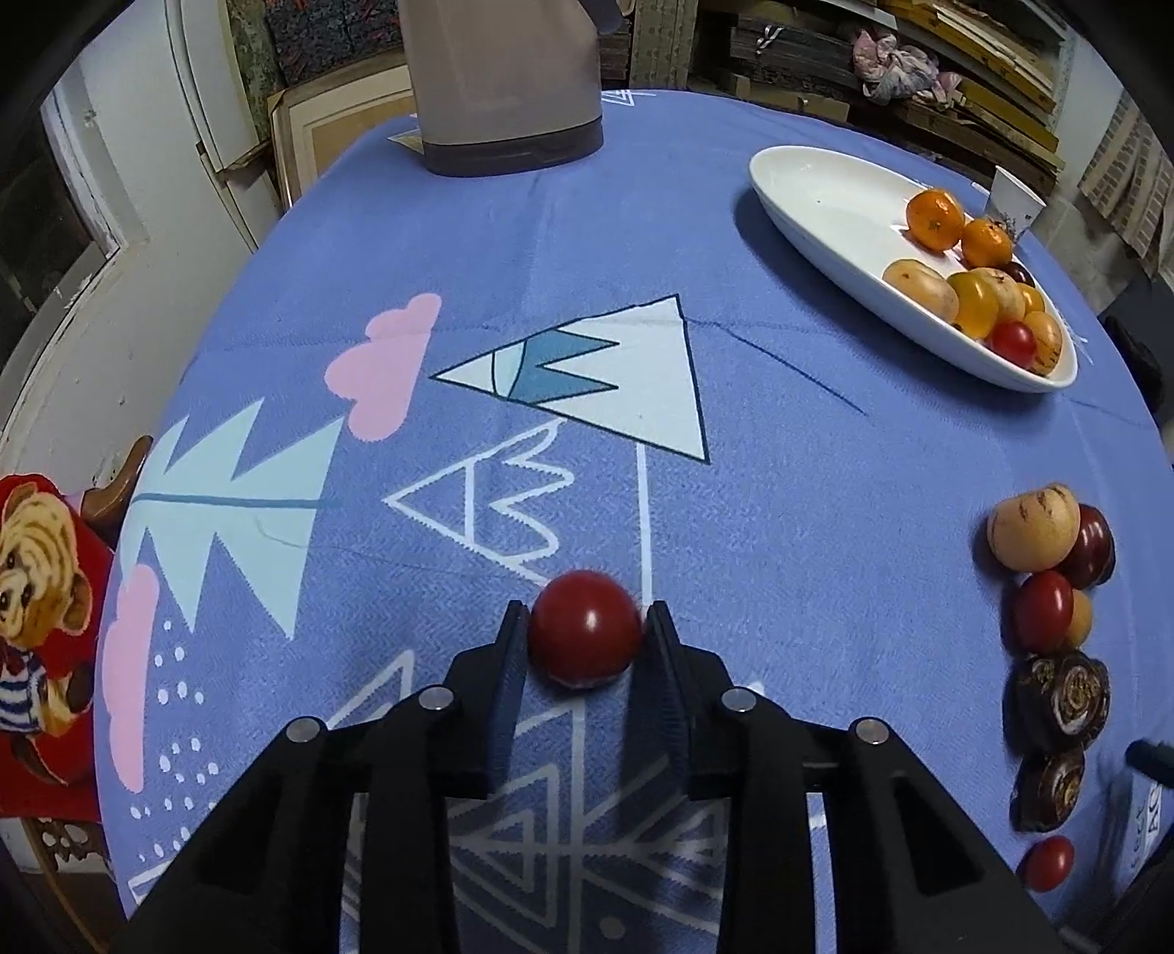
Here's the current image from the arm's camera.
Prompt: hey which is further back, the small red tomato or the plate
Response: plate

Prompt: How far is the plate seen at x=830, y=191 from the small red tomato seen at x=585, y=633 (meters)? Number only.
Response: 0.357

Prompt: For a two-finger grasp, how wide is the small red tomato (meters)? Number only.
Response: 0.029

